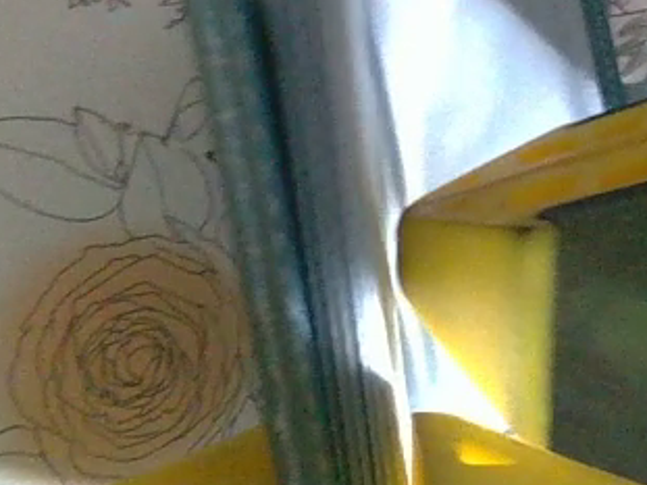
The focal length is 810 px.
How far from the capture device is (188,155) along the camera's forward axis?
129mm

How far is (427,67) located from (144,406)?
78 mm

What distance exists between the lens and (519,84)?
165 millimetres

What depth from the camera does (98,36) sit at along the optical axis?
120mm

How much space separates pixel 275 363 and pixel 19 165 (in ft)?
0.188

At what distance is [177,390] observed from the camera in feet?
0.436

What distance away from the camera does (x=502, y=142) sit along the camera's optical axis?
0.537 feet

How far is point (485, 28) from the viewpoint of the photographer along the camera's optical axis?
15.9cm

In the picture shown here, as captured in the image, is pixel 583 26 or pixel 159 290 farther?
pixel 583 26

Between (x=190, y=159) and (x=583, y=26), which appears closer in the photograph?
(x=190, y=159)

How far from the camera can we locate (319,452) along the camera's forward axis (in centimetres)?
8.0

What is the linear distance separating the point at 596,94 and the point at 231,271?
9.6 centimetres

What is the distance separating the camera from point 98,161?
122mm

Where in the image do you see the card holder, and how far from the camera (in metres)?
[275,346], 0.080 metres

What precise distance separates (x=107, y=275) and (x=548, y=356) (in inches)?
2.57

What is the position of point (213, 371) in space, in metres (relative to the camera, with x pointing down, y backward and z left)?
(0.021, -0.136, 0.018)

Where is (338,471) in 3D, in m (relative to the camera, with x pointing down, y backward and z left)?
(0.022, -0.082, -0.001)

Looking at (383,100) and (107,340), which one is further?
(383,100)
